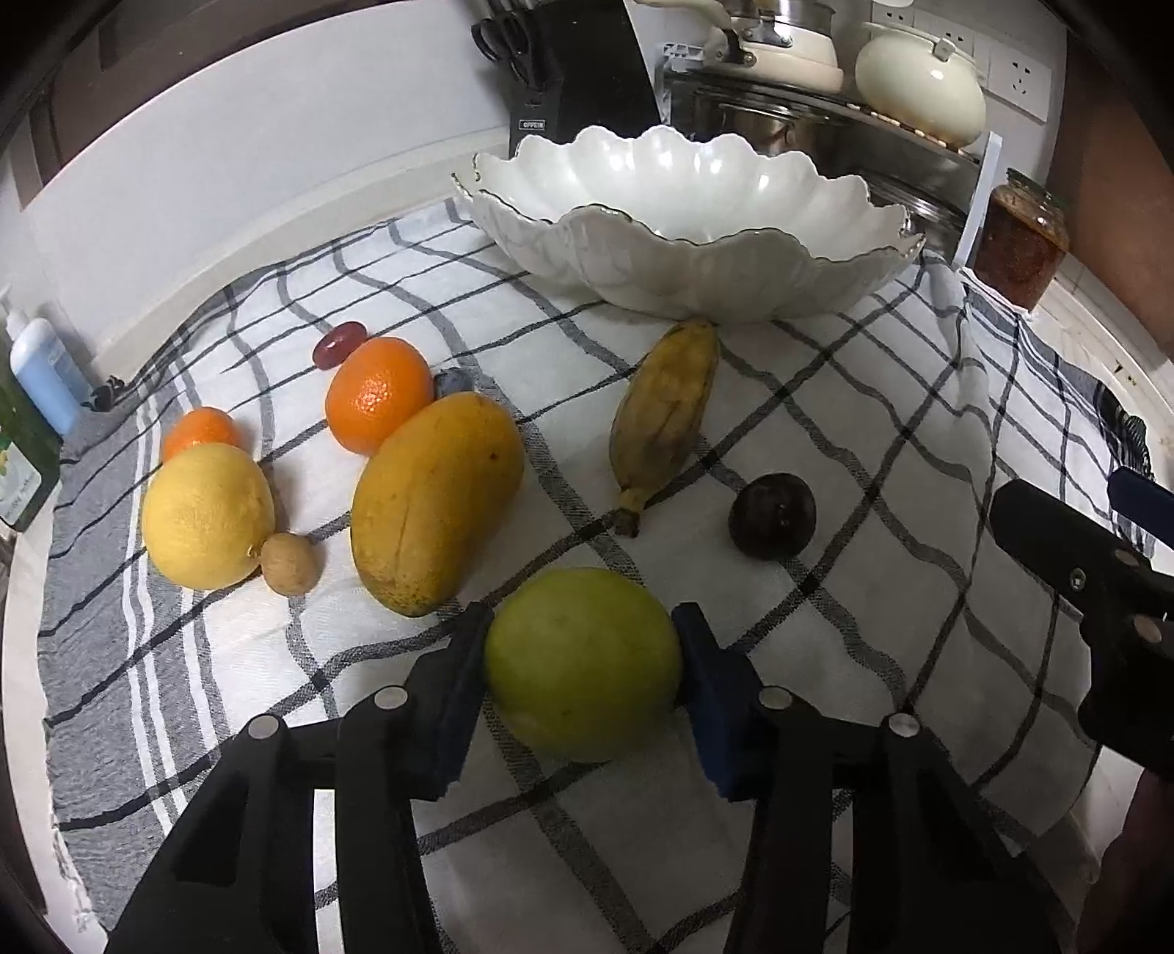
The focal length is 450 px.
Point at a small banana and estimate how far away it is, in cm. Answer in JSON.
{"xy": [658, 419], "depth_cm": 15.0}
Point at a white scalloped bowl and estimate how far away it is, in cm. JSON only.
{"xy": [674, 227], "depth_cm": 28.8}
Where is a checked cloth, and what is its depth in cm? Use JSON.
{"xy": [902, 405], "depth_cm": 18.4}
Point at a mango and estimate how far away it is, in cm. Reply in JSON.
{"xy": [434, 492], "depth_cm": 12.5}
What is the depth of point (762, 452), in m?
0.168
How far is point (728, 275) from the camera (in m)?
0.156
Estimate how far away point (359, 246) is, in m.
0.311
